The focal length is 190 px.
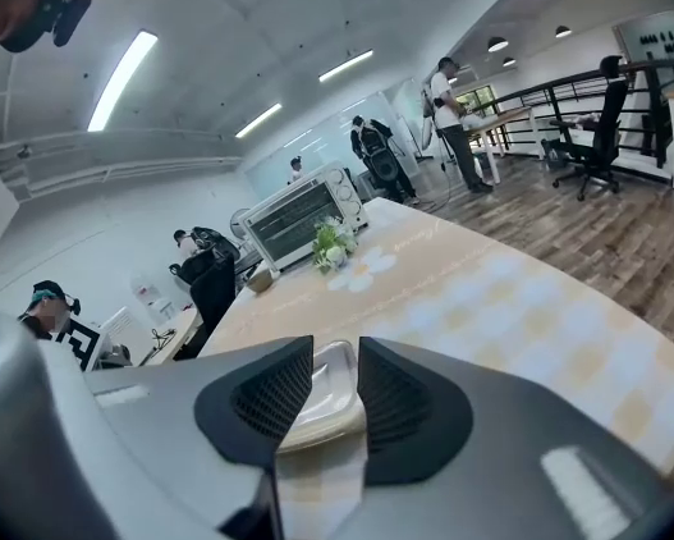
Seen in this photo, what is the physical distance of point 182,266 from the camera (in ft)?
3.277

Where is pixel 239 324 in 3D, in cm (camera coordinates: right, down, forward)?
(-29.6, 17.2, 55.7)

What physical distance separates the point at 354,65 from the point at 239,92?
2.718 metres

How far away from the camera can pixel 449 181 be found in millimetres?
2838

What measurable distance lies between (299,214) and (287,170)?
4.731 meters

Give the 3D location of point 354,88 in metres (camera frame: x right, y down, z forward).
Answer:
(0.433, -4.186, 3.353)

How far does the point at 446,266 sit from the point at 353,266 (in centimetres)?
24.0

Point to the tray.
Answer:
(331, 374)

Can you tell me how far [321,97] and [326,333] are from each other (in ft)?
17.206

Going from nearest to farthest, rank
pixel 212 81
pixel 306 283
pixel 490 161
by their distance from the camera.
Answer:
pixel 306 283 < pixel 490 161 < pixel 212 81

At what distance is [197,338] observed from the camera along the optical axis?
106.3 cm

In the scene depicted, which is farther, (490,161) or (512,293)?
(490,161)

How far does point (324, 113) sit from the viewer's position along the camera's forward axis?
12.214ft

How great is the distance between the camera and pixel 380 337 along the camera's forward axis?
0.279 metres

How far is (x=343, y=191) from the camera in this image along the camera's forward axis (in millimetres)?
613

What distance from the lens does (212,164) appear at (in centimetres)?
369.7

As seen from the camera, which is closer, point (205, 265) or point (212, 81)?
point (205, 265)

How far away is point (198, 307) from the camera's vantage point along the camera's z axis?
102.1cm
